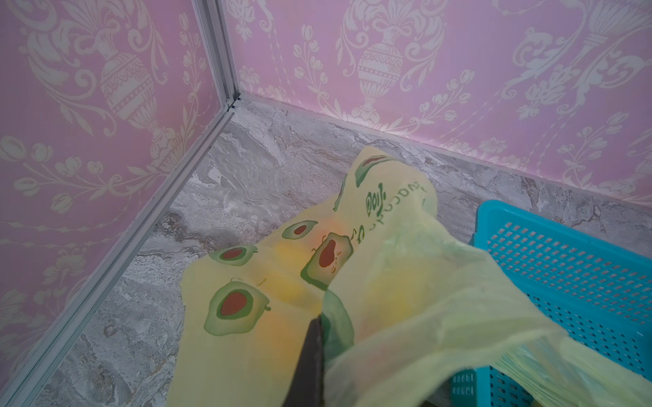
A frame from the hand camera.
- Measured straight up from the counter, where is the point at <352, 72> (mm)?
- 92 mm
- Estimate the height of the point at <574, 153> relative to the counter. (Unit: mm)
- 57 mm
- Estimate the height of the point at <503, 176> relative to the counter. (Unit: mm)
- 0 mm
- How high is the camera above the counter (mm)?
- 336 mm
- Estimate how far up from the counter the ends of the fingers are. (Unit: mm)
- 230 mm
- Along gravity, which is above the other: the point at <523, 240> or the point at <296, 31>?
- The point at <296, 31>
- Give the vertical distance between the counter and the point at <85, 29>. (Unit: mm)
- 186 mm
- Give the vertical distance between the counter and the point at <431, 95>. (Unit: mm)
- 91 mm
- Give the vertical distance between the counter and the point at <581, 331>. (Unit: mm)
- 0 mm
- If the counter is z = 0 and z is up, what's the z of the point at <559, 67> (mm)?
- 183 mm
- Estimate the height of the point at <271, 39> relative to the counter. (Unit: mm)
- 110 mm
